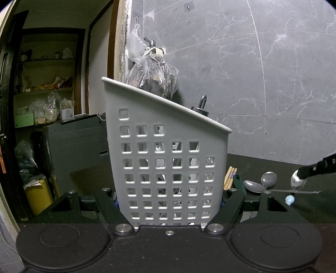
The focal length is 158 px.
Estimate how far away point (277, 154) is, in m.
0.430
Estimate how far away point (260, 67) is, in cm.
40.9
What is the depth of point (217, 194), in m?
0.098
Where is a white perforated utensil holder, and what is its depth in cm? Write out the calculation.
Location: (168, 159)
Edge pixels: (109, 151), (227, 149)
Size in the image = sqrt((227 - 109)^2 + (151 - 149)^2) = 118 px
True size: about 7.3 cm
Depth = focal length * true size / size in the image = 158 * 7.3 / 118 = 9.8 cm
